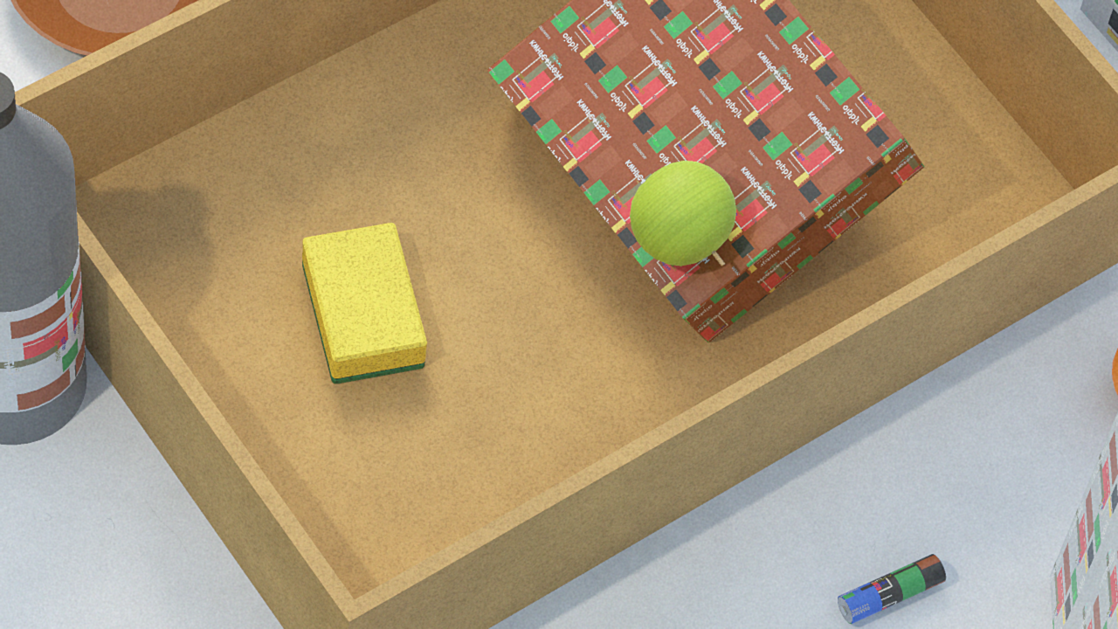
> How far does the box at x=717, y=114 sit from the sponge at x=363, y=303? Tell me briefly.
Estimated: 24 centimetres.
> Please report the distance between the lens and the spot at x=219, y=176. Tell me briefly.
Estimated at 237 centimetres.
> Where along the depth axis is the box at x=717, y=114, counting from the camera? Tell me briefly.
The depth is 231 centimetres.
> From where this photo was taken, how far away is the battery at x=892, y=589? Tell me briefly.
Its depth is about 224 centimetres.
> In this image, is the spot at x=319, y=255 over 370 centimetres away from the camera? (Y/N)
N.
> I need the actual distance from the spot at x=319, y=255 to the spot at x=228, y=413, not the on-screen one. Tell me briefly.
roughly 11 centimetres
